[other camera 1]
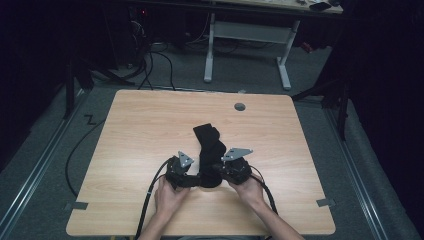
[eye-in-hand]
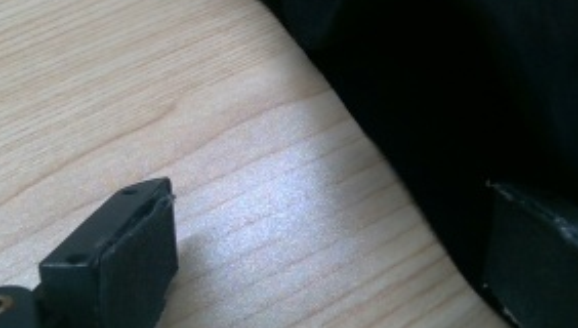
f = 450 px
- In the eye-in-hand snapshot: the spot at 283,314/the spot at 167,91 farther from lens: spot at 167,91
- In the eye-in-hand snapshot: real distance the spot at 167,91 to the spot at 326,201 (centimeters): 6
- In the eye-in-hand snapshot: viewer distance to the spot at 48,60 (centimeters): 14
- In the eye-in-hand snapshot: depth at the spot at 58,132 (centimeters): 12
